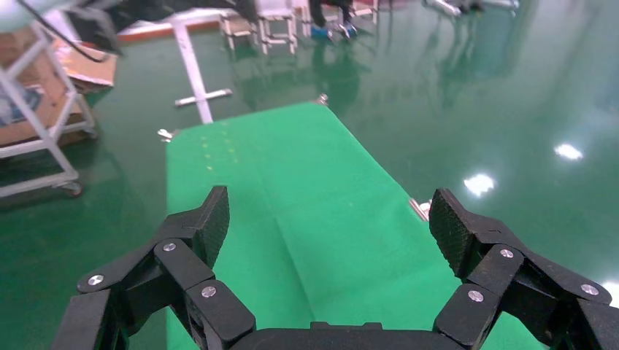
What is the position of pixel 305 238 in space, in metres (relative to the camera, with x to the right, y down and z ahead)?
(-0.014, 0.134, 0.716)

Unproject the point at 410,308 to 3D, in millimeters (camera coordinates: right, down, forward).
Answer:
(177, 234, 568)

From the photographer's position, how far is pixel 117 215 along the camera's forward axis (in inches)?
66.21

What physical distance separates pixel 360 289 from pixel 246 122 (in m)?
0.744

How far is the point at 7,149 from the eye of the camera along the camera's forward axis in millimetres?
1556

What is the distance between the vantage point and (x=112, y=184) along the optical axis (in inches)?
74.25

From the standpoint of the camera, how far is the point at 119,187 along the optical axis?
185.5 centimetres

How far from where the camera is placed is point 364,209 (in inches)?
30.04

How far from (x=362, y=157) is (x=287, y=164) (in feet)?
0.707

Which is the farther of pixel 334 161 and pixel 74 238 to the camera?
pixel 74 238

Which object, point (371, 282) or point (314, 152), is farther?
point (314, 152)

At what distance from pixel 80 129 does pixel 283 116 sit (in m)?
1.900

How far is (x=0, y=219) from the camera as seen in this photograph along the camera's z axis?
5.758 feet

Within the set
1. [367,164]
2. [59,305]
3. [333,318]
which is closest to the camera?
[333,318]

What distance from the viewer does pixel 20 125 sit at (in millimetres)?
1551

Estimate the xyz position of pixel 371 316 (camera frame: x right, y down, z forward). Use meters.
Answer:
(0.107, 0.246, 0.564)

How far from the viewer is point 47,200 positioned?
1.835m

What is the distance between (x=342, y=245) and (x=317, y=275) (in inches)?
3.55

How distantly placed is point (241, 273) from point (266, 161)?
14.97 inches

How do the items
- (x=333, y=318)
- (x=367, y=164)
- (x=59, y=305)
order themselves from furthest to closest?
(x=59, y=305) > (x=367, y=164) > (x=333, y=318)

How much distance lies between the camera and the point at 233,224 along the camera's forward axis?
0.774 meters

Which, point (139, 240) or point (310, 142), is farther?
point (139, 240)

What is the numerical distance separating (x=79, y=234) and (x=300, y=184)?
1.396m
